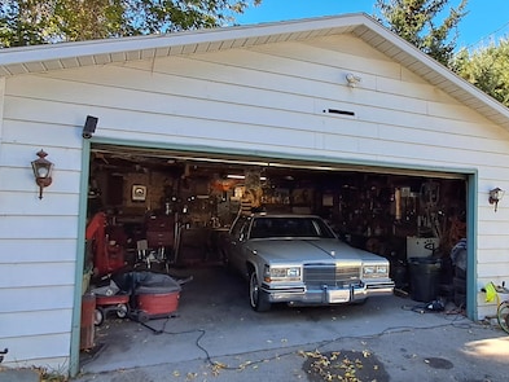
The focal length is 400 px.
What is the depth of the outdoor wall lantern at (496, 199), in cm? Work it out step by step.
Edge pixels: (502, 189), (493, 211)
Physical size ≈ 34.1 cm
Apparent size = √((502 - 493)² + (211 - 189)²) = 24 px
Depth = focal length × physical size / apparent size = 400 × 34.1 / 24 = 568.3 cm
